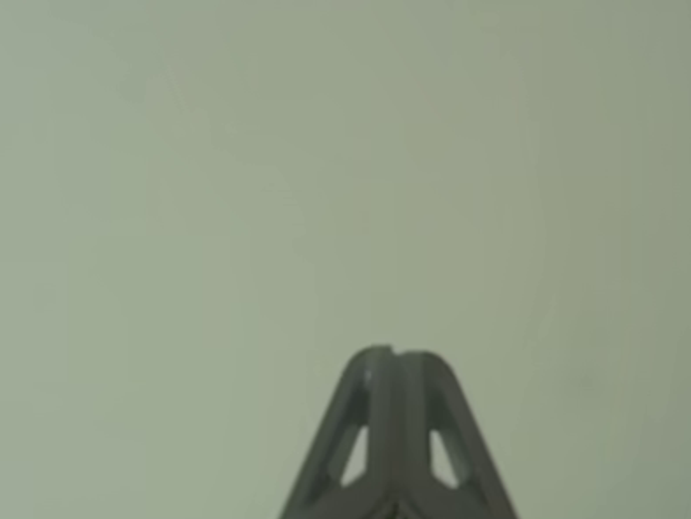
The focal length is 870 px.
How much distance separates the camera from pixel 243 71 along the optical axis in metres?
0.75

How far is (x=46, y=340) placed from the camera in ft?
2.83

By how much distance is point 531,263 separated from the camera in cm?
84.7

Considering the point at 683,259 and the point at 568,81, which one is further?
the point at 683,259

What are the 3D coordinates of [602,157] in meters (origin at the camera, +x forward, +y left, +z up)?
(0.798, -0.238, 0.093)

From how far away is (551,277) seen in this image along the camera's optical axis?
85.5cm

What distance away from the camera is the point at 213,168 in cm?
79.0

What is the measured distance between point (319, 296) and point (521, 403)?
260 mm

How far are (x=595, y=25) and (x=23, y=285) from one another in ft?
1.89

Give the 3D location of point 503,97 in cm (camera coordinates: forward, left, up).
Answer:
(77.0, -14.0, 14.2)

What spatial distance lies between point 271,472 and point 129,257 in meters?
0.29

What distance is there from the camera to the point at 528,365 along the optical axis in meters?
0.90

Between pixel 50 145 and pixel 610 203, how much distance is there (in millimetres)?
519

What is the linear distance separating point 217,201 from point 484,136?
0.828 ft

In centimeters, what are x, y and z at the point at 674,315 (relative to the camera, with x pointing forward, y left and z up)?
(88.3, -34.1, -6.0)

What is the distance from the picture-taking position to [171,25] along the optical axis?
0.73 m

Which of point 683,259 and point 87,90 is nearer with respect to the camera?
point 87,90

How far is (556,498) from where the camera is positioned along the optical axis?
0.99 m

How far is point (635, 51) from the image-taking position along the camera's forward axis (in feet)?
2.47

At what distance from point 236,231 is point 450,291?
22.0 centimetres
